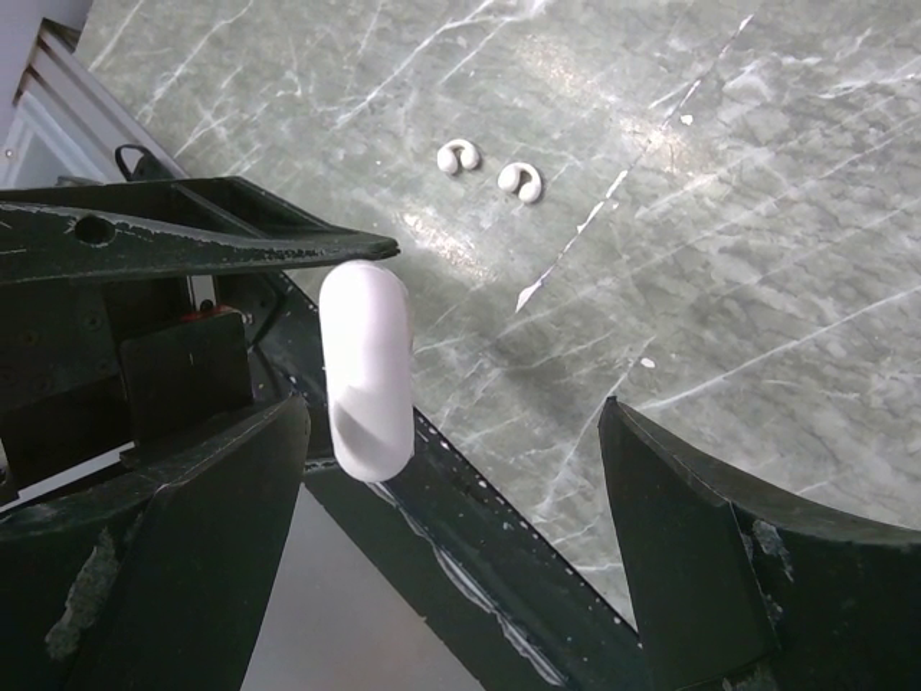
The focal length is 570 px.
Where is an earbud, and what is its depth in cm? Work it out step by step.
Pixel: (510, 179)
Endpoints: (504, 170), (540, 191)
Span in pixels = sqrt((540 - 504)^2 + (191 - 170)^2) = 42 px
Physical span: about 2.6 cm
Distance = focal length * physical span / span in pixels = 570 * 2.6 / 42 = 35.3 cm
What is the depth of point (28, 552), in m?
0.06
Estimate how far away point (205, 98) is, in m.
0.47
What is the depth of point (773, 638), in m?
0.06
